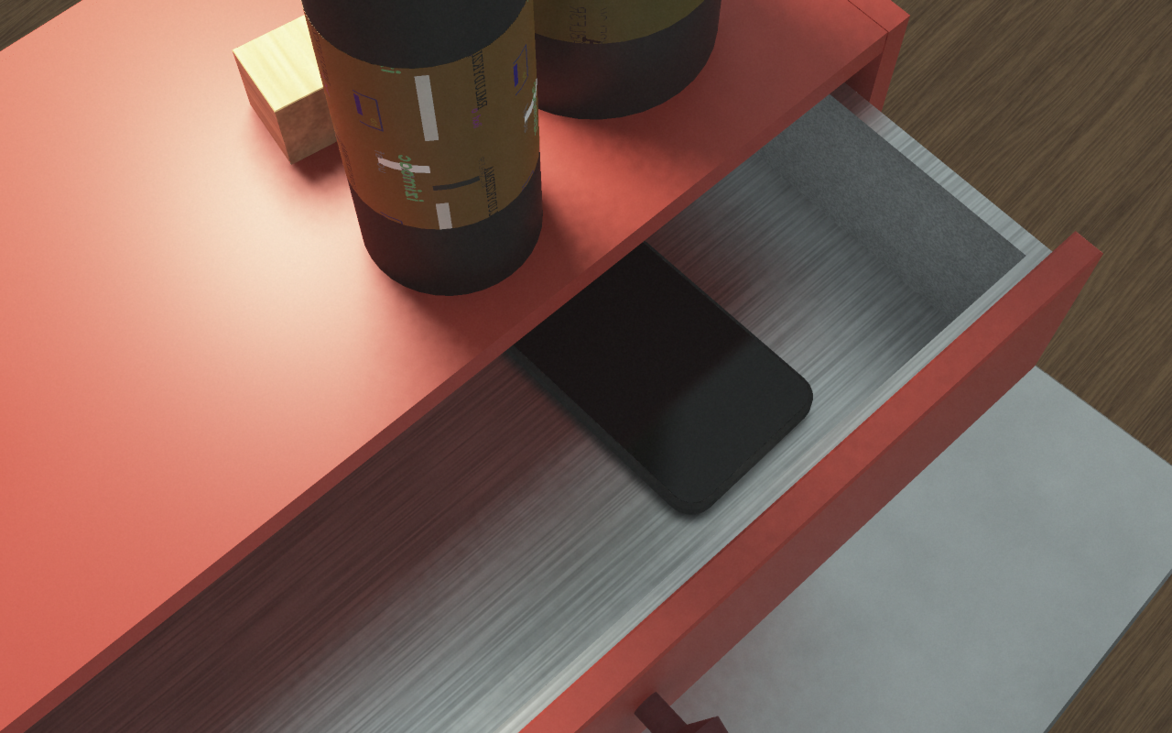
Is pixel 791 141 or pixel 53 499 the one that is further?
pixel 791 141

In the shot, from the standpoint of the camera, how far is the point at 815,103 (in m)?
0.513

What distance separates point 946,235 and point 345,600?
25.6 cm

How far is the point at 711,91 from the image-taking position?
504 millimetres

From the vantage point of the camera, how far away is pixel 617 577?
0.527 m

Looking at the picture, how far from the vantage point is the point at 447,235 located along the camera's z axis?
435mm

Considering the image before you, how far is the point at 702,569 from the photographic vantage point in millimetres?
440

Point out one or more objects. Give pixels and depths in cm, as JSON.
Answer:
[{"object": "cube", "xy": [287, 89], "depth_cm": 46.7}]

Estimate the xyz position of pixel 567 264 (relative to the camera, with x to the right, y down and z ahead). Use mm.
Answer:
(-6, -33, 472)

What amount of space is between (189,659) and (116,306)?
131 millimetres

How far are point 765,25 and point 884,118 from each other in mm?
57

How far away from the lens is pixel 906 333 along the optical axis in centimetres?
57.1

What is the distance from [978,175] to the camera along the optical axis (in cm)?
201.6

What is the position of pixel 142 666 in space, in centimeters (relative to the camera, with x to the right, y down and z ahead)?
(-15.5, 10.5, 51.2)

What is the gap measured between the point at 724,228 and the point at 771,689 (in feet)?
1.105

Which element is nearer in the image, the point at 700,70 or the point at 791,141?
the point at 700,70

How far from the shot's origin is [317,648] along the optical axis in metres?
0.515

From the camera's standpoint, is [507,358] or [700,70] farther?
[507,358]
